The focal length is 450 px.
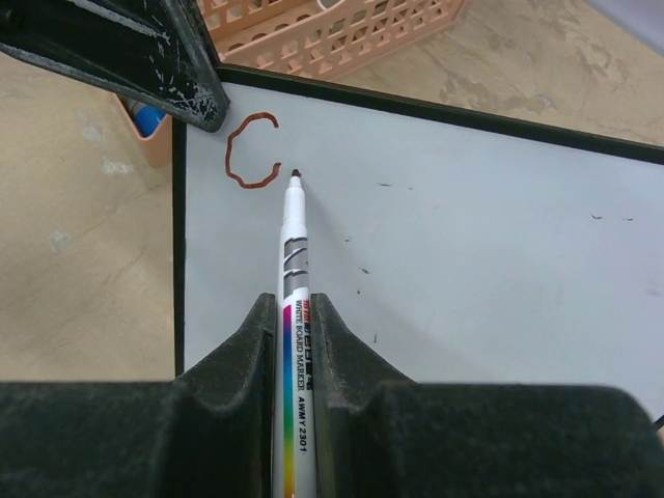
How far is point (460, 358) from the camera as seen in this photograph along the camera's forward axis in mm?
258

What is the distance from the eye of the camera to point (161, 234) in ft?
1.088

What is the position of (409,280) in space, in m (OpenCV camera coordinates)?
(0.037, 0.016, 0.225)

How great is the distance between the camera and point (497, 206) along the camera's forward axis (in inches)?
7.91

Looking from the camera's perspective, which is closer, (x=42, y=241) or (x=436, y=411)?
(x=436, y=411)

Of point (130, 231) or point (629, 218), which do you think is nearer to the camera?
point (629, 218)

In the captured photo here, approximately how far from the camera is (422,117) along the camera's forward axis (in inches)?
6.95

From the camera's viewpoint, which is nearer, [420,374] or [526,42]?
[420,374]

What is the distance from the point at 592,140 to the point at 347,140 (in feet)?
0.311

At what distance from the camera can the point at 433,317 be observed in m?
0.239

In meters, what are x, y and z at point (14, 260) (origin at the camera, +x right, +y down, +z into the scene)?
(-0.229, 0.008, 0.306)

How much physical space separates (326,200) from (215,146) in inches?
2.07

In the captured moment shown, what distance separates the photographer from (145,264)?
323 millimetres

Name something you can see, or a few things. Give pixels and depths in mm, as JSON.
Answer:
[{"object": "white marker", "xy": [295, 270], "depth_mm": 143}]

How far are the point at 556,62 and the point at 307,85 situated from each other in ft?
1.255

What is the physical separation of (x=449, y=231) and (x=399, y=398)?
0.178 metres

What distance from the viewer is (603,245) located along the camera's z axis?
0.213 m

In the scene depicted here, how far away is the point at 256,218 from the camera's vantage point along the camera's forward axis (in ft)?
0.670
